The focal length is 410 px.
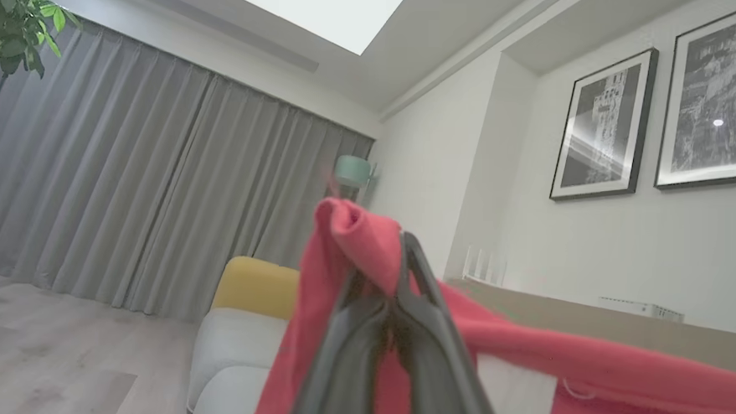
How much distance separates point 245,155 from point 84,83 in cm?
133.6

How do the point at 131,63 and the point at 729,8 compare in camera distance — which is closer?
the point at 729,8

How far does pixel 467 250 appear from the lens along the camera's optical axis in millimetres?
2059

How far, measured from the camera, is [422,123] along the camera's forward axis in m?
3.046

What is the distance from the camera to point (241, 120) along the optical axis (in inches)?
144.10

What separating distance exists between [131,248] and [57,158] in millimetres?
874

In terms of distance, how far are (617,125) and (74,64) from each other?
12.504 feet

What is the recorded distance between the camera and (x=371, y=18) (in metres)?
2.867

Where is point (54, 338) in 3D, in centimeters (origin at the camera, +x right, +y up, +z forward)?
(-164.3, -68.9, 215.9)

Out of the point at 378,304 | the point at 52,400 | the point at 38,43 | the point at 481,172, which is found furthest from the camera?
the point at 38,43

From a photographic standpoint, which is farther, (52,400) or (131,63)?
(131,63)

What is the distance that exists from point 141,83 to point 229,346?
267.4 centimetres

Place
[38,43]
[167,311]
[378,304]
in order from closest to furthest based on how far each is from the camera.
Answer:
[378,304], [38,43], [167,311]

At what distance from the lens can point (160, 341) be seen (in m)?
2.646

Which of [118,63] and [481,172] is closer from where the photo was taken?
[481,172]

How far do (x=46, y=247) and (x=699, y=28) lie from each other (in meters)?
4.122

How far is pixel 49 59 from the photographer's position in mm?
3223

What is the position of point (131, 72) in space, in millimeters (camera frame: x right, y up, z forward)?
(-1937, 1101, 3424)

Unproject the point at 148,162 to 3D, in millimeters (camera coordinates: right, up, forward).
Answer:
(-1774, 360, 3394)

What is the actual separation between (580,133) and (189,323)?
311.0cm

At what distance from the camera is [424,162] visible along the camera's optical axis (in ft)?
9.025

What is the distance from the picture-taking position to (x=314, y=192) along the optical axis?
3.768 m

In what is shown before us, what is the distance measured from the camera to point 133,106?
3395mm
